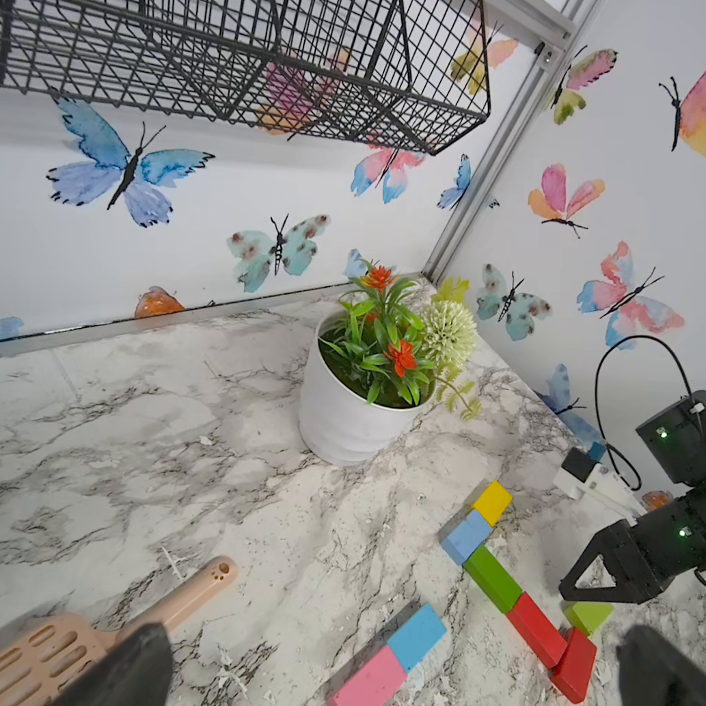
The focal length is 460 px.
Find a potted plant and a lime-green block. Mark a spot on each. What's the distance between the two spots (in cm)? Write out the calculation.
Potted plant: at (387, 355), depth ≈ 39.5 cm
Lime-green block: at (483, 566), depth ≈ 47.3 cm
Offset in the image plane ≈ 22.1 cm
Depth offset = 47.3 - 39.5 = 7.8 cm
Straight-line distance = √(offset in the image plane² + depth offset²) = √(22.1² + 7.8²) = 23.4 cm
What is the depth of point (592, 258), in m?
0.739
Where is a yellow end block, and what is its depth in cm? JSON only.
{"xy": [492, 503], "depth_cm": 53.7}
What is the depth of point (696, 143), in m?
0.619
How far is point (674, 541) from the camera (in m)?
0.405
